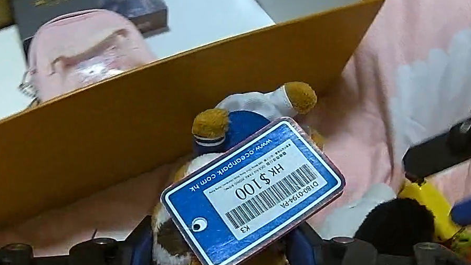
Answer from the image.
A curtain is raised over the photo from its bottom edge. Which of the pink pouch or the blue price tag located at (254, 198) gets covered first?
the blue price tag

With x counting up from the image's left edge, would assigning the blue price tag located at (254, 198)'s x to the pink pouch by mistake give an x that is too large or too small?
too large

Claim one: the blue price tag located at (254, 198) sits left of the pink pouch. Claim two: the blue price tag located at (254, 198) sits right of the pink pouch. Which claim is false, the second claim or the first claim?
the first claim

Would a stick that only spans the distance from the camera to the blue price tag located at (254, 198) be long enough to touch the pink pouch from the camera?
no

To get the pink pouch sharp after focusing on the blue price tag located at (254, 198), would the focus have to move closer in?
no

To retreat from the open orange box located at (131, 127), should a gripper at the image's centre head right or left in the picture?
right

